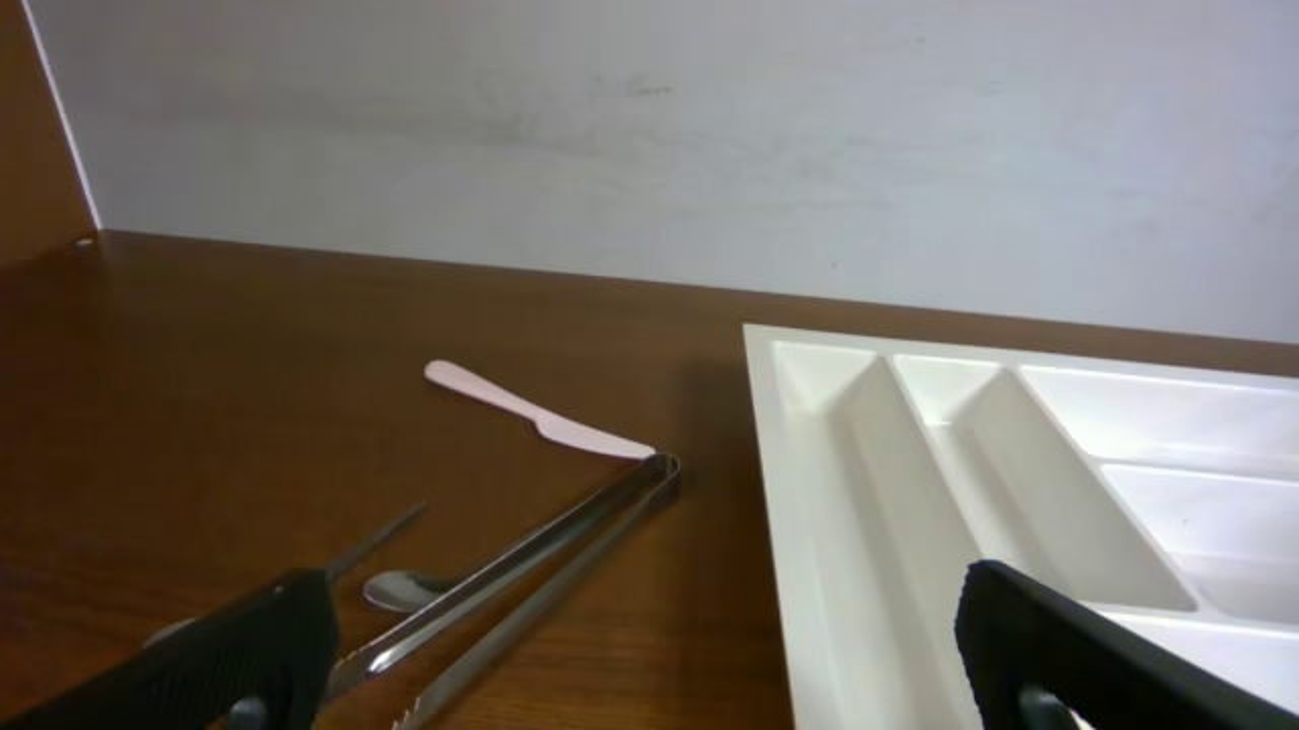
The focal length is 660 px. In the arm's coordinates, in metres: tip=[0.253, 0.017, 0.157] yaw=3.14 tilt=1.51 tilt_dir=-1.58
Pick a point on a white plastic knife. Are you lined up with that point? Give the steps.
White plastic knife: pixel (565, 432)
Where the gripper would land, going straight down: below the image
Error right in the image ≈ -0.039 m
Error up in the image ≈ 0.267 m
Image right, in the arm's axes = (cos(yaw), sin(yaw)) = (cos(3.14), sin(3.14)) = (-1.000, 0.002)
Image up, in the arm's axes = (-sin(yaw), cos(yaw)) = (-0.002, -1.000)
Move = error right · image right + error up · image up = -0.039 · (-1.000, 0.002) + 0.267 · (-0.002, -1.000) = (0.038, -0.267) m
Target = tip + move = (0.253, 0.017) + (0.038, -0.267) = (0.291, -0.250) m
Length of the move = √(0.038² + (-0.267)²) = 0.270 m
Lined up (within 0.02 m)? 0.270 ≥ 0.02, so no
